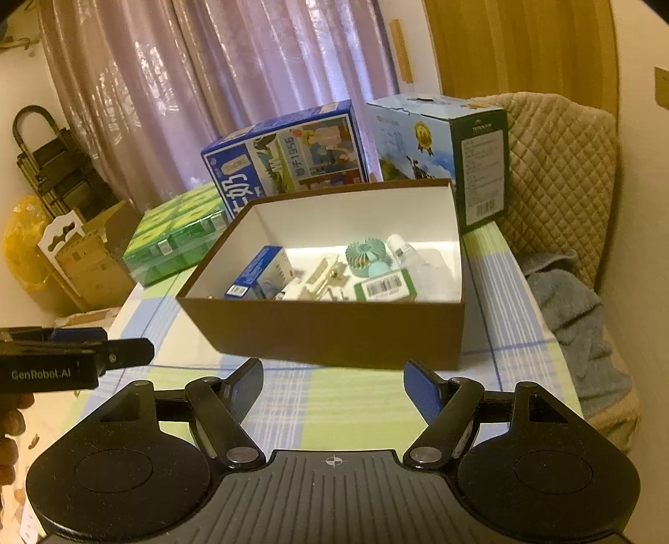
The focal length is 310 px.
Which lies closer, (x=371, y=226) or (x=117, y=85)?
(x=371, y=226)

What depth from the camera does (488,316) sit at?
37.0 centimetres

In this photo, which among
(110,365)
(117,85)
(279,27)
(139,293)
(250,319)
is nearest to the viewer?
(110,365)

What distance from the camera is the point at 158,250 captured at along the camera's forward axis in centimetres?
58.9

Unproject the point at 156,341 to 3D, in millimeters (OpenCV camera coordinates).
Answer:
(-323, 95, 498)

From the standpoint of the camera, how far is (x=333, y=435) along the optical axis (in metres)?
0.314

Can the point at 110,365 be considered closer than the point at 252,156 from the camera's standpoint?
Yes

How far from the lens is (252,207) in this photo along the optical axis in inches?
20.81

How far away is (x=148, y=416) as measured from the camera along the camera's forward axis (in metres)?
0.063

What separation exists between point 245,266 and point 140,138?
148.5 centimetres

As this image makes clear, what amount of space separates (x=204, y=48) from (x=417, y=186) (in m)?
1.332

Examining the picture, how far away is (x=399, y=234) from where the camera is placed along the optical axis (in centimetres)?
50.5

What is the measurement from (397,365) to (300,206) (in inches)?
12.12

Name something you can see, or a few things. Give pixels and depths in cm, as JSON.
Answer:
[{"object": "grey towel", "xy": [581, 317], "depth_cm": 53.9}]

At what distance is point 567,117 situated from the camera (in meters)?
0.453

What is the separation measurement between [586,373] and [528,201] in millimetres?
407

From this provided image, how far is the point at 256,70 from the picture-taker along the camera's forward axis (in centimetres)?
116.1

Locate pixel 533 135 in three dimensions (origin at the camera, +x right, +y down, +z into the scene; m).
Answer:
(0.412, -0.318, 0.495)
